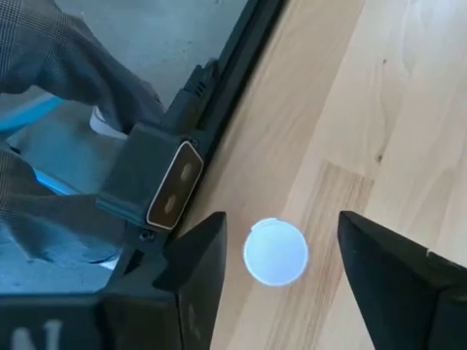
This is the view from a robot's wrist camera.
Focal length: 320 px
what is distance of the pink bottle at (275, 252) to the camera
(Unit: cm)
13.1 centimeters
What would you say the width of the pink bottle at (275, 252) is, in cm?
2.7 centimeters
